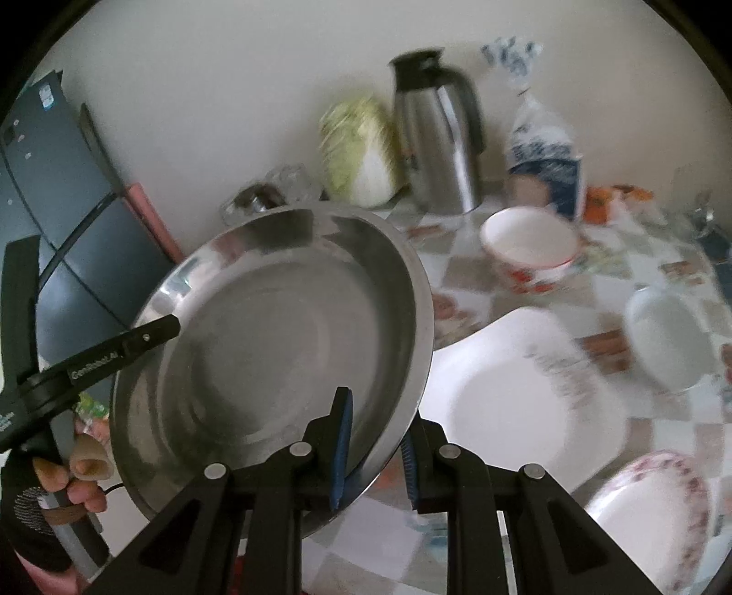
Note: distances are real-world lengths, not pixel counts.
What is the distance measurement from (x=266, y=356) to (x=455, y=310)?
214mm

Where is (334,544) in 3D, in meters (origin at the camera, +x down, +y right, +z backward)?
(0.190, -0.031, -0.185)

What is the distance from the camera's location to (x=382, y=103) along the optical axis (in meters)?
0.373

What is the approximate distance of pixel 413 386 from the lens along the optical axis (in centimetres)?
10.1

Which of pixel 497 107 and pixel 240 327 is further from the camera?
pixel 497 107

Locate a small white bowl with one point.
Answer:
[668,339]

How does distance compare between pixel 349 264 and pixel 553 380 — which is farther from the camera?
pixel 553 380

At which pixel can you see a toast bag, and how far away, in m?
(545,156), 0.283 m

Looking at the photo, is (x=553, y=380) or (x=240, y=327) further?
(x=553, y=380)

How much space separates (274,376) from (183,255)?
1.618 meters

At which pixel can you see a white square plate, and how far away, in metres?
(526, 403), 0.211 metres

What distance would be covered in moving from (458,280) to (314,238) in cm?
20.1

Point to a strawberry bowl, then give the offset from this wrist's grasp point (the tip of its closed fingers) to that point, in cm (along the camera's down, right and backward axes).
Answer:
[531, 252], offset (-12.9, 20.9, -18.8)

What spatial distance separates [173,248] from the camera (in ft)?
4.093

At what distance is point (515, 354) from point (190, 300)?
297 mm

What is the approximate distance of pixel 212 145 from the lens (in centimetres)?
65.8

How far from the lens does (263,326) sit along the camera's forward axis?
18.2 cm

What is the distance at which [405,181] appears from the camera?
491 mm

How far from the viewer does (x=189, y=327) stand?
7.84 inches

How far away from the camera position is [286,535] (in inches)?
1.79

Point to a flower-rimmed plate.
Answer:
[650,508]

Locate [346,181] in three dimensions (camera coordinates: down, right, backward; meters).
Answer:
(-0.241, -0.042, -0.438)
